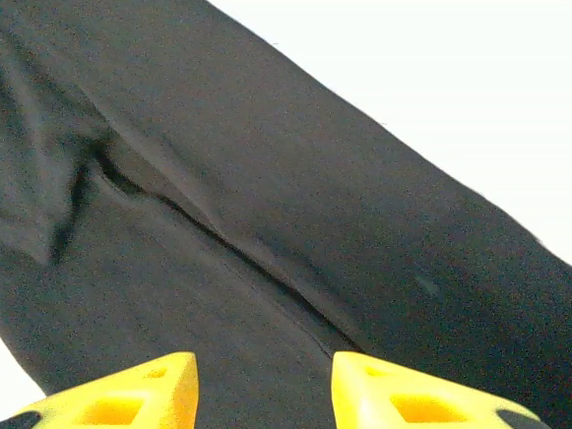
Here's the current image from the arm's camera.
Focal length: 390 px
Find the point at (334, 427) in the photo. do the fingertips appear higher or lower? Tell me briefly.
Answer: The fingertips are higher in the photo.
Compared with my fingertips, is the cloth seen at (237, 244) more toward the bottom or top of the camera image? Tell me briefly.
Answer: The cloth seen at (237, 244) is closer to the top edge than the fingertips.
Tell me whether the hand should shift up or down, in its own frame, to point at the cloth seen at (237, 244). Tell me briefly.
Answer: Move down.
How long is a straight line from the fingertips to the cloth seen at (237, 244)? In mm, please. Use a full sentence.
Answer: Right now, the cloth seen at (237, 244) is 152 millimetres from the gripper tips.
